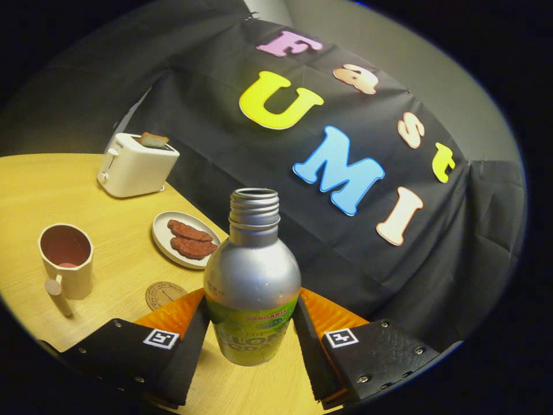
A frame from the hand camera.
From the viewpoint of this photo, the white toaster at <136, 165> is 14.9 in away.
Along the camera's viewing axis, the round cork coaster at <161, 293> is 9.7 in out.
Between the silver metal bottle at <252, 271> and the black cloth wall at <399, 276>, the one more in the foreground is the silver metal bottle.
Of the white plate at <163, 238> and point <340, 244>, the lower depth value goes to the white plate at <163, 238>.
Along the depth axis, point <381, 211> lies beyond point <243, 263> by 25.7 in.
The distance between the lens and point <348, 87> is 27.3 in.
